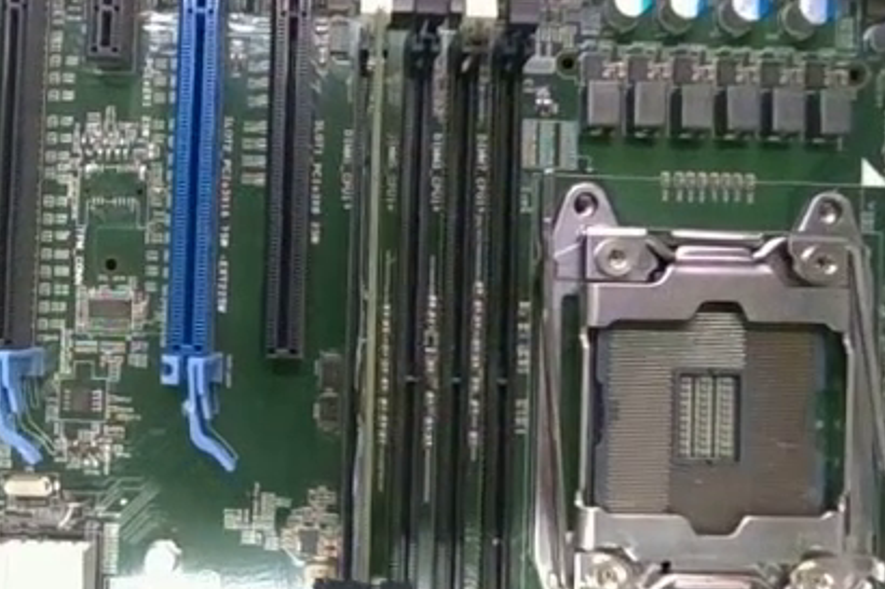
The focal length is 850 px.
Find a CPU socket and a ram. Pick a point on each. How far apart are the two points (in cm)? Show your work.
CPU socket: at (706, 415), depth ~ 18.9 cm
Ram: at (365, 285), depth ~ 19.1 cm
Difference across the image ~ 8.1 cm
Depth difference = 19.1 - 18.9 = 0.2 cm
Total distance = sqrt(difference across the image**2 + depth difference**2) = sqrt(8.1**2 + 0.2**2) = 8.1 cm
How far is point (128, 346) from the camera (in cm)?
19.1
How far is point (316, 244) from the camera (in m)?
0.192
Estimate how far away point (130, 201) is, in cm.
19.2
